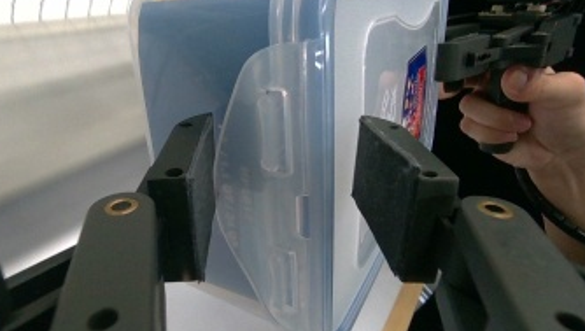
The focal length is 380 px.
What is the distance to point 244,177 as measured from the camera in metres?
0.136

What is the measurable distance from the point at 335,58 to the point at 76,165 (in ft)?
0.740

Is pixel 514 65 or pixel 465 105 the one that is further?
pixel 465 105

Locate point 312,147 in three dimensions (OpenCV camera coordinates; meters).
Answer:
(0.006, -0.005, 0.115)

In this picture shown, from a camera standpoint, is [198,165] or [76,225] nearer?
[198,165]

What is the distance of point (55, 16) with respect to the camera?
0.348 m

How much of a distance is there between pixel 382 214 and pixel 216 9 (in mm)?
85

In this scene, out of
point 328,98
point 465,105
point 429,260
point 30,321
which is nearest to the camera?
point 30,321

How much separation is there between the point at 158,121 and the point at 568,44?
28.0cm

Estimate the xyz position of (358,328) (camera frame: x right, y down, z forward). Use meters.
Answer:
(0.058, 0.146, 0.349)

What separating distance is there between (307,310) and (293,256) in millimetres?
26

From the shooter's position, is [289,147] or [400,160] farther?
[289,147]

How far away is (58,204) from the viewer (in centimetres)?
25.3

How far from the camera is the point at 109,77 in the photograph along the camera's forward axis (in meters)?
0.330

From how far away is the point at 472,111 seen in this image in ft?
1.043

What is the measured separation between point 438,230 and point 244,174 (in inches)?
2.82

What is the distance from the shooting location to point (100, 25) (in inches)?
14.47

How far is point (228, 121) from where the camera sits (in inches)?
5.12

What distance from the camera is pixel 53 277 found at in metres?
0.069

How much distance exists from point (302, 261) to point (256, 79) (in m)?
0.067

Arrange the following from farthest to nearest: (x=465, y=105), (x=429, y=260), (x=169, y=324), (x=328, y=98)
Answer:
(x=465, y=105)
(x=169, y=324)
(x=328, y=98)
(x=429, y=260)

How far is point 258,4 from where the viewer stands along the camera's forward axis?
11.4 cm

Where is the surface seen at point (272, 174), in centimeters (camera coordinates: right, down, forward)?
(-0.7, 0.3, 12.6)
